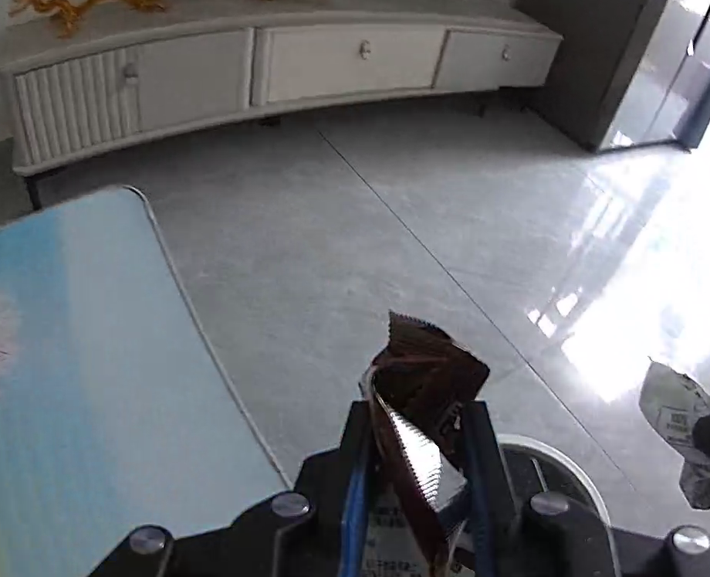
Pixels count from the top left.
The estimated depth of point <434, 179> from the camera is 1.317 metres.
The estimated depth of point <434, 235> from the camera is 1.150 metres.
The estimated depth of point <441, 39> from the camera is 1.288 metres.
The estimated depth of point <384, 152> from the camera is 1.369 metres.
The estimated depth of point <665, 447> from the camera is 0.816 metres.
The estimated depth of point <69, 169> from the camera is 1.127 metres.
